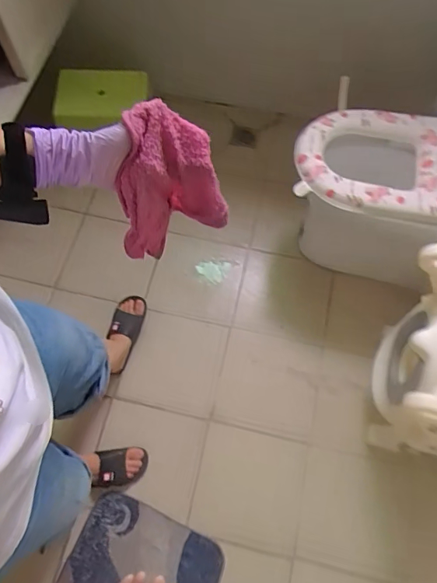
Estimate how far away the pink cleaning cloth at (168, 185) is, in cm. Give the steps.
Opposite edges: (156, 98), (156, 259)
Physical size: about 20.1 cm
Apparent size = 259 - 98 = 161 px
Focal length: about 440 px
Distance from the camera = focal length * physical size / apparent size = 440 * 20.1 / 161 = 54.9 cm
